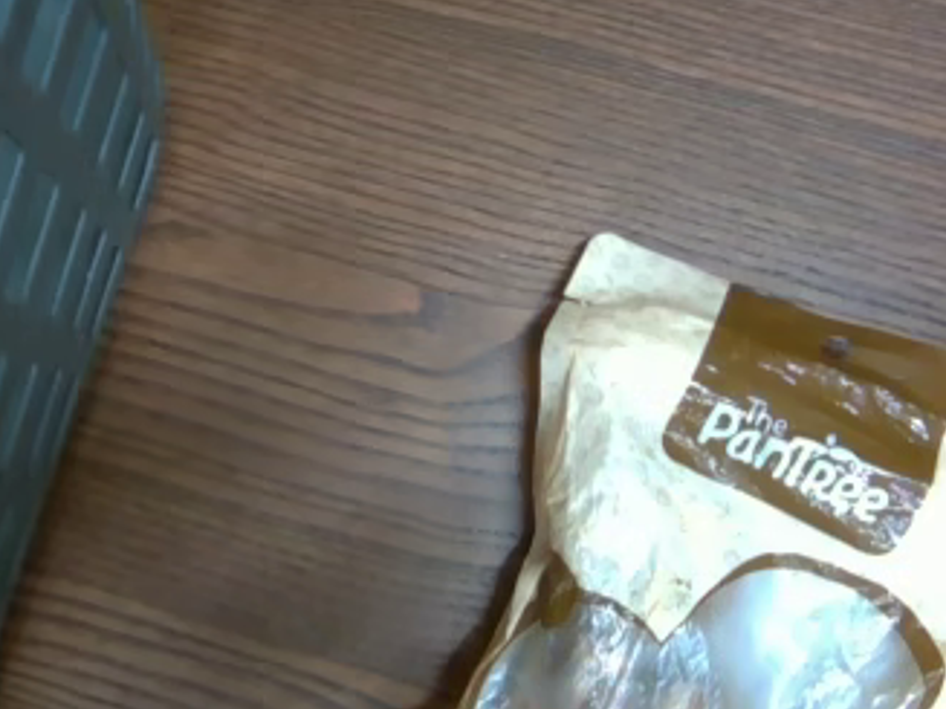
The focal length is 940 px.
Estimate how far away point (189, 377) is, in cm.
30.4
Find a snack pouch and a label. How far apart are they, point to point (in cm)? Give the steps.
Snack pouch: pixel (828, 490), depth ≈ 25.9 cm
Label: pixel (808, 418), depth ≈ 26.1 cm
Offset in the image plane ≈ 2.1 cm
Depth offset = 26.1 - 25.9 = 0.2 cm
Straight-line distance = sqrt(offset in the image plane^2 + depth offset^2) = sqrt(2.1^2 + 0.2^2) = 2.1 cm
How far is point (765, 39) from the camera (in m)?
0.30
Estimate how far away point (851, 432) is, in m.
0.26
